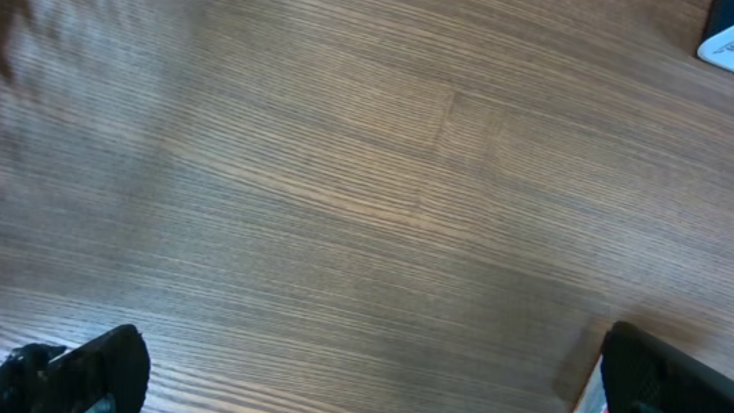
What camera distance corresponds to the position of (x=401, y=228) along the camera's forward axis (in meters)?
0.292

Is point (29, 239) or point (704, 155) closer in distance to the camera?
point (29, 239)

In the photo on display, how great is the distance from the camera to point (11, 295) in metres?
0.269

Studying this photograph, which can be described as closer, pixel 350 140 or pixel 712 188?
pixel 350 140

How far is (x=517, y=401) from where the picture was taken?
30.8 centimetres

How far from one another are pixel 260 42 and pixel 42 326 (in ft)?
0.717

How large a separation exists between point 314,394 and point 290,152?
6.23 inches

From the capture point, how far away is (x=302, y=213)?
0.285m

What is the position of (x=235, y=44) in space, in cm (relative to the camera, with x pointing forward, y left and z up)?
(27.5, 8.2, 10.2)

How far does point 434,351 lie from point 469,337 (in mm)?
26

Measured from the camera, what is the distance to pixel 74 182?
269 mm

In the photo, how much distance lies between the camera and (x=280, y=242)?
284 mm

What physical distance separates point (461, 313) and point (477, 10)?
20.5 cm

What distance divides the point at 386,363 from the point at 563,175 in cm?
17.6

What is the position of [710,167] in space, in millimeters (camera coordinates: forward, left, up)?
(315, -253, 29)

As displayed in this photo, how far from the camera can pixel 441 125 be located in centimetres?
29.2

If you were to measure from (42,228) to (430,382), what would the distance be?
0.860ft

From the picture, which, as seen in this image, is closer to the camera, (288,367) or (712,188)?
(288,367)

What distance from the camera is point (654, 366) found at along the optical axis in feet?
0.260

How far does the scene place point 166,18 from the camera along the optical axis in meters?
0.270

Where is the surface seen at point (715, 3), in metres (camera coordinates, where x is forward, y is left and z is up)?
(0.304, -0.251, 0.146)
